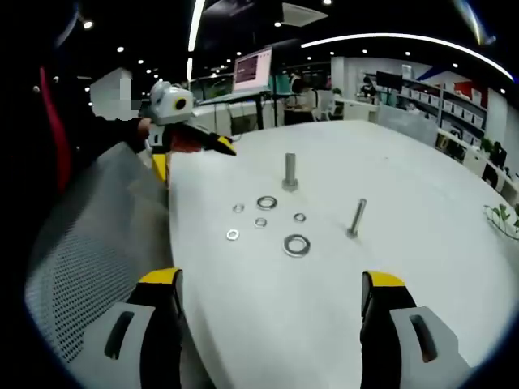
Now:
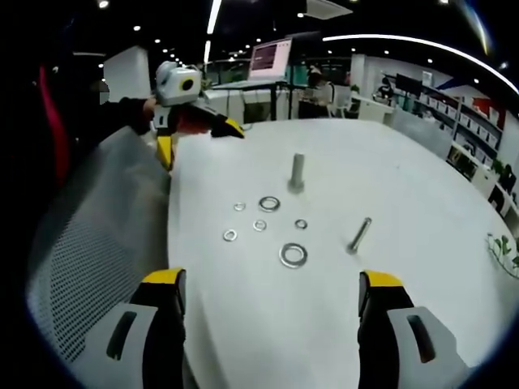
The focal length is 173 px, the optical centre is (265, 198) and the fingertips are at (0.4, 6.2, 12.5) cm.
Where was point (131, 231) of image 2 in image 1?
[133, 238]
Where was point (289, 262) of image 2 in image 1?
[293, 252]
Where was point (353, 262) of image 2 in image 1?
[354, 246]
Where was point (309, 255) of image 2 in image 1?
[311, 244]
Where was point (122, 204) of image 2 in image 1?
[122, 214]
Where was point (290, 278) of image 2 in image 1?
[295, 267]
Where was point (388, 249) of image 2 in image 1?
[387, 229]
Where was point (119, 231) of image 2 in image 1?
[121, 238]
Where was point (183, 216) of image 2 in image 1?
[183, 222]
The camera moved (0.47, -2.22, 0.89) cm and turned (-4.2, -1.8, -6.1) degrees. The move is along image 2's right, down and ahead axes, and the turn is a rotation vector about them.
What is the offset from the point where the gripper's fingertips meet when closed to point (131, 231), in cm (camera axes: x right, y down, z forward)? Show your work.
Match in image 1: (133, 238)
Lens distortion: too large to triangulate
Estimated depth ≈ 18.2 cm
Right of the camera ≈ -18.5 cm
Down from the camera ≈ 4.6 cm
Offset = (right, down, depth) - fingertips = (-18.5, 4.6, 18.2) - (0.4, 6.2, 12.5) = (-18.9, -1.6, 5.7) cm
Between the fingers? no
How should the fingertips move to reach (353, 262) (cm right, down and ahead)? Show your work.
Match in image 1: (354, 246)
Lens distortion: too large to triangulate
Estimated depth ≈ 19.2 cm
Right of the camera ≈ 11.3 cm
Down from the camera ≈ 8.4 cm
Offset = (right, down, depth) - fingertips = (11.3, 8.4, 19.2) - (0.4, 6.2, 12.5) = (10.9, 2.2, 6.7) cm
Between the fingers? no
